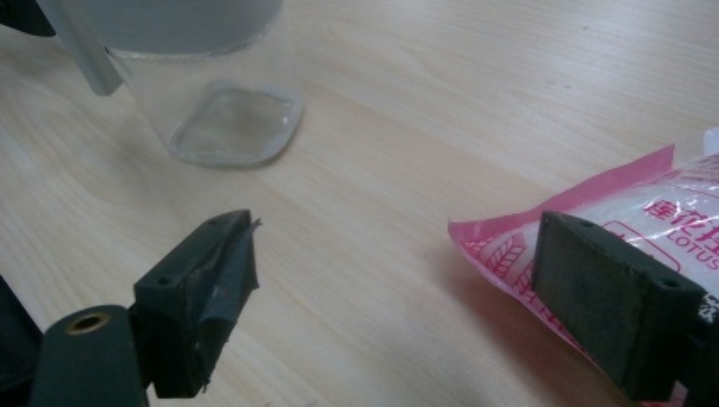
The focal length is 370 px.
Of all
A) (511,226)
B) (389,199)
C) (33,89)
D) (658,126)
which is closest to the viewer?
(511,226)

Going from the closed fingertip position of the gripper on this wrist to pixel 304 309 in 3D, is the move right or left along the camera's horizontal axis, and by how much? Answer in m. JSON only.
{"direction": "left", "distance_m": 0.031}

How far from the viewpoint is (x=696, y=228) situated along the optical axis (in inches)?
4.29

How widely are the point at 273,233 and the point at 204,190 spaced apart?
0.049 m

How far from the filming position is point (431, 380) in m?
0.132

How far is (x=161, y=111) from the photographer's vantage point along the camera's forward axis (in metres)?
0.236

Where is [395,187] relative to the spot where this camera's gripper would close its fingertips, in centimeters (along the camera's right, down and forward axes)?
(1.0, -1.5, 7.5)

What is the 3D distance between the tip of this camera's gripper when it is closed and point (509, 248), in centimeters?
5.5

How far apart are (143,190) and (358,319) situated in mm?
134

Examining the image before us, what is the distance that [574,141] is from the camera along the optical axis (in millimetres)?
202

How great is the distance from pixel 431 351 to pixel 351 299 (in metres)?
0.037

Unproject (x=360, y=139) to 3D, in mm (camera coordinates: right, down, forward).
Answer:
(1, -36, 210)

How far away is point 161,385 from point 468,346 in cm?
10.8

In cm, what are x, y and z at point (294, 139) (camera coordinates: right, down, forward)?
(-3.7, -3.7, 21.3)

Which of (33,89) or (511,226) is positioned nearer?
(511,226)

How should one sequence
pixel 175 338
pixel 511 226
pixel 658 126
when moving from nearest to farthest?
1. pixel 175 338
2. pixel 511 226
3. pixel 658 126

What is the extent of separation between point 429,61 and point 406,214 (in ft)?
0.433

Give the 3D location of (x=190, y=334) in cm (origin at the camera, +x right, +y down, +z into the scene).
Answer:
(-3.0, 2.3, 6.5)

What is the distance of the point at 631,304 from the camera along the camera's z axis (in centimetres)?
6.7

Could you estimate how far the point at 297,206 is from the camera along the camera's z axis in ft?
0.600

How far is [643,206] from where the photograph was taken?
0.122m

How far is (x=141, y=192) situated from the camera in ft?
0.633

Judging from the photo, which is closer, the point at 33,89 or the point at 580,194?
the point at 580,194

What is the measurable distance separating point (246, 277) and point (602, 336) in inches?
3.03

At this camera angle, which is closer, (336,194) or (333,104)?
(336,194)

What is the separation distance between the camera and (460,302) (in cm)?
14.9

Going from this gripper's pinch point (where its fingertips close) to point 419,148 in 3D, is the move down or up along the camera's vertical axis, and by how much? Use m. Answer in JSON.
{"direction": "up", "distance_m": 0.037}
